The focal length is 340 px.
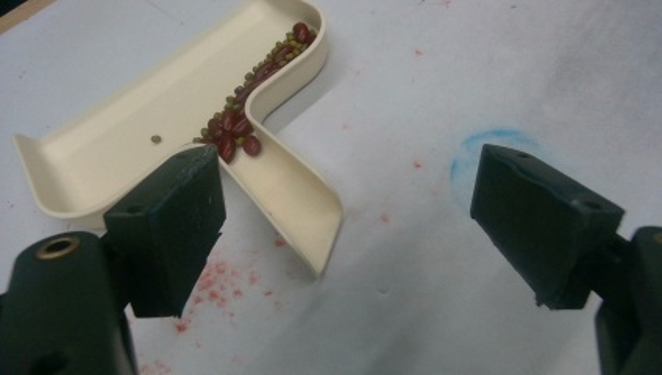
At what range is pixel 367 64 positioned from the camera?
0.609ft

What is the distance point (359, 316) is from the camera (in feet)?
0.403

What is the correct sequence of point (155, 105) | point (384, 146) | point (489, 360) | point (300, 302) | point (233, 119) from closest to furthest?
point (489, 360)
point (300, 302)
point (384, 146)
point (233, 119)
point (155, 105)

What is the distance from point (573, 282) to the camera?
0.071 metres

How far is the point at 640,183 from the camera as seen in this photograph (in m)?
0.127

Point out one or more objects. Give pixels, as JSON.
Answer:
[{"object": "faint blue ring", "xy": [478, 152]}]

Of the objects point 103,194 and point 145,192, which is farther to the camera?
point 103,194

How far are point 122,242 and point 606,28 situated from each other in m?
0.223

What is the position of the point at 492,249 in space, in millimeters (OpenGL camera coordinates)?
(61, -23, -126)

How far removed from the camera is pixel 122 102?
21.1cm

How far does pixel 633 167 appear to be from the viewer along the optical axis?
130 mm

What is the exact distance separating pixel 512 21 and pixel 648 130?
86mm

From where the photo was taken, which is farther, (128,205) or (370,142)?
(370,142)

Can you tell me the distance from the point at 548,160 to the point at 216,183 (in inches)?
5.12

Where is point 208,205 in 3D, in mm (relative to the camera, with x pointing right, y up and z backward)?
(-34, -5, -96)

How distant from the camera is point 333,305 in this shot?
12.7cm

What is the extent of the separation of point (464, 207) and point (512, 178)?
0.053 m

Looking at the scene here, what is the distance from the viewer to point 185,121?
0.629 ft
